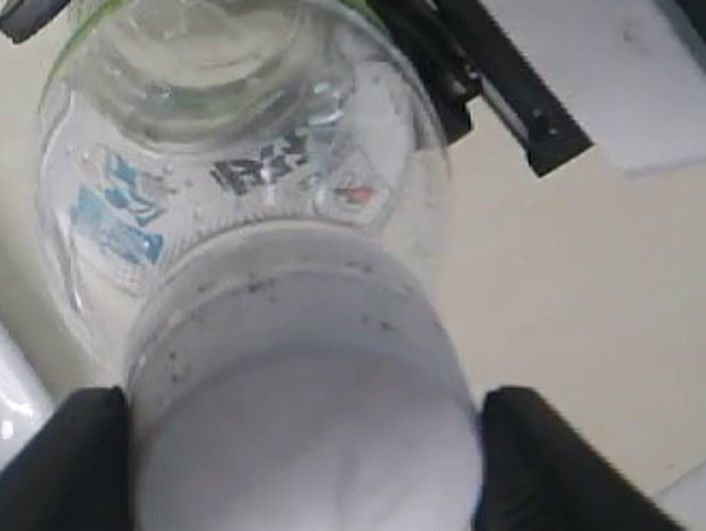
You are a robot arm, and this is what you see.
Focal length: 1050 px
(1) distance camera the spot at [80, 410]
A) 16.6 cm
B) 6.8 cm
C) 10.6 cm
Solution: C)
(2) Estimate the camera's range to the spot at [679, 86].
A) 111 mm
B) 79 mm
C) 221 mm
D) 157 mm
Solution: D)
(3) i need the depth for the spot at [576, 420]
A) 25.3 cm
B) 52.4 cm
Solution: B)
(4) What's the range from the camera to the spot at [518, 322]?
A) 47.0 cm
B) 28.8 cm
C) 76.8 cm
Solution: A)
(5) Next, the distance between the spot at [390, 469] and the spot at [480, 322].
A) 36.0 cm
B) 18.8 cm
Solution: A)
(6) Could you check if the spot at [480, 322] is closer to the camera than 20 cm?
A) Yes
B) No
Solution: B)
